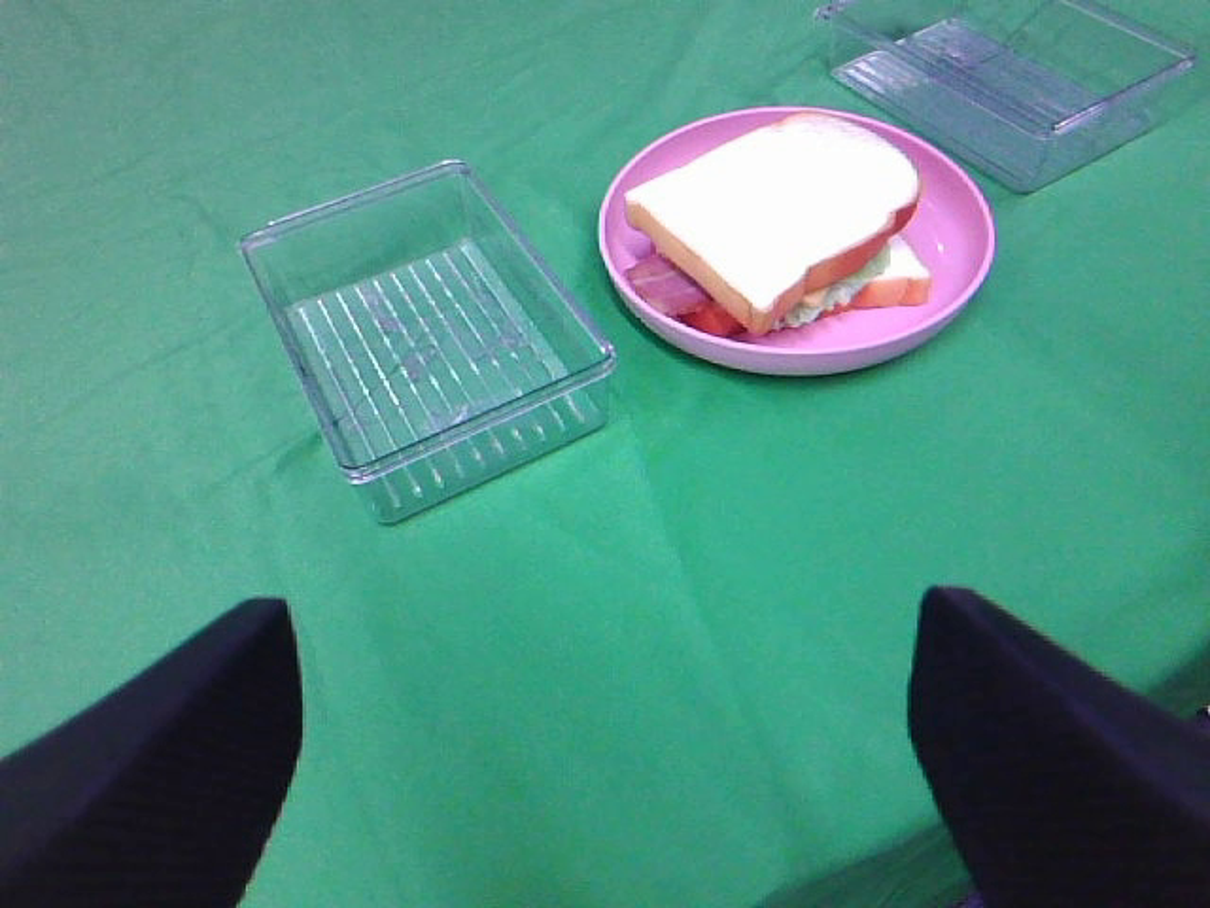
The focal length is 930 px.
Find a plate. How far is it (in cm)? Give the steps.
Pixel: (951, 231)
Edges: (598, 240), (993, 240)
Size in the image = 993 - 598 = 395 px
Physical size ≈ 20.8 cm
Depth = focal length * physical size / size in the image = 930 * 20.8 / 395 = 49.0 cm
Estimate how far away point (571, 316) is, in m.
0.456
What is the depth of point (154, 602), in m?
0.416
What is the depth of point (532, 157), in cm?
61.8
